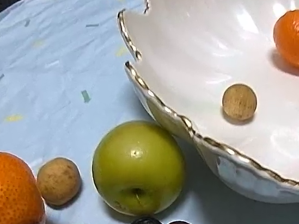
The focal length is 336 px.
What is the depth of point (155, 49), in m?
0.209
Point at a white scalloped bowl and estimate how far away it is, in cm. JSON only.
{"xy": [180, 46], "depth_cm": 23.6}
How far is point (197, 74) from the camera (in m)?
0.235
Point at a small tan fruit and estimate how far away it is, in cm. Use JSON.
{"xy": [58, 181], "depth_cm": 17.5}
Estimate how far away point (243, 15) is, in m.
0.279
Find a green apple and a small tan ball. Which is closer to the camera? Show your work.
Green apple: pixel (138, 167), depth ≈ 15.3 cm
Small tan ball: pixel (238, 103), depth ≈ 20.0 cm
Depths: 15.3 < 20.0
Closer to the camera: green apple
